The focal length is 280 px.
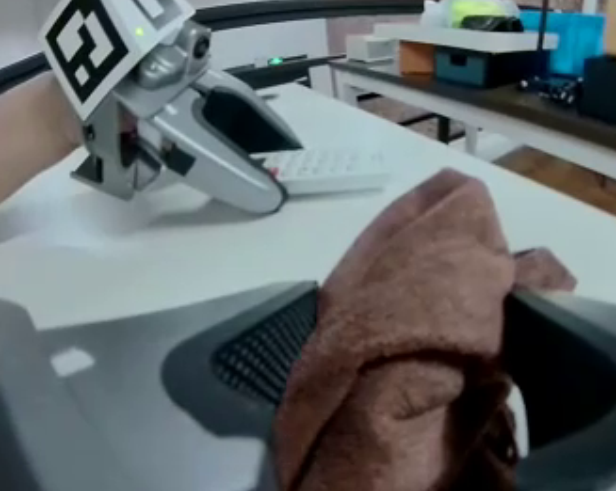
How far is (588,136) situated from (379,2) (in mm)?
986

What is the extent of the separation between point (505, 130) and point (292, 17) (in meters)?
0.836

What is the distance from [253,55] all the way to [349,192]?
19.875 ft

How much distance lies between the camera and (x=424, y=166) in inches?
8.20

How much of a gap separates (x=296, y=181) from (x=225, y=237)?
0.195 ft

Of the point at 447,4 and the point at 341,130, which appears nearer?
the point at 341,130

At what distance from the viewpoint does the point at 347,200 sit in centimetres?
19.7

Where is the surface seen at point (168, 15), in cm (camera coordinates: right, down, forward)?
(-10.6, -13.9, 15.3)

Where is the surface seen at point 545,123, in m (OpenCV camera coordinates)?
(0.315, -0.150, 0.267)

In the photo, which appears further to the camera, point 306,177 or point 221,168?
point 306,177

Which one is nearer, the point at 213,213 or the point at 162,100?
the point at 162,100

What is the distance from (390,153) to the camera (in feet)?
0.776

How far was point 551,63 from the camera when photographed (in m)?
0.375

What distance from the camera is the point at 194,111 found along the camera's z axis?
176 millimetres

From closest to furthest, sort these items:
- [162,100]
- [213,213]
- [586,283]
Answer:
[586,283] < [162,100] < [213,213]

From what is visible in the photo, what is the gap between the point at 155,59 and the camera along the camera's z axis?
156mm

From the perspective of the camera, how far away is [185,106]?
0.571 ft

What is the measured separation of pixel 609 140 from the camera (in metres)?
0.195

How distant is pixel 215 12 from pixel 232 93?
31.92 inches

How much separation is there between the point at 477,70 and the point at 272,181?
0.428 m

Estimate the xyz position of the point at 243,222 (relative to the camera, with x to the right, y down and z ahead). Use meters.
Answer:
(-0.043, -0.014, 0.203)

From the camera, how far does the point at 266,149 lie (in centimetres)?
25.0

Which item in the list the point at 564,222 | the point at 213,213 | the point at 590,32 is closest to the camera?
the point at 564,222
